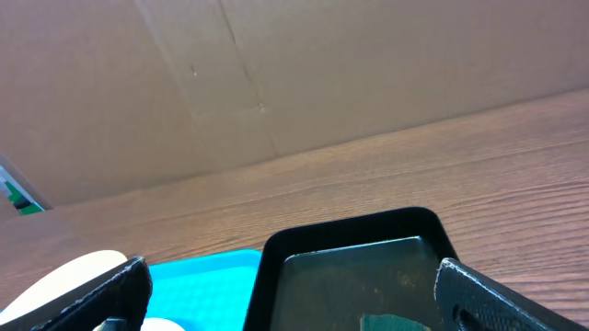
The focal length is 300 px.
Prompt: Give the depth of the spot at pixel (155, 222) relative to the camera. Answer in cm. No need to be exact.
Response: Around 56 cm

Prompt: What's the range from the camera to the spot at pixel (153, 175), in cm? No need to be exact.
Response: Around 73 cm

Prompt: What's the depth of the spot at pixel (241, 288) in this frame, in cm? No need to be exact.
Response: Around 35 cm

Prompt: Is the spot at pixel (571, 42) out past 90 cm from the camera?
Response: Nope

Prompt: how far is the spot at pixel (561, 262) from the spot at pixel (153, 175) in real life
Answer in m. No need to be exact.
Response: Around 0.75 m

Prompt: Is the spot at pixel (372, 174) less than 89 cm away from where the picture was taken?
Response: Yep

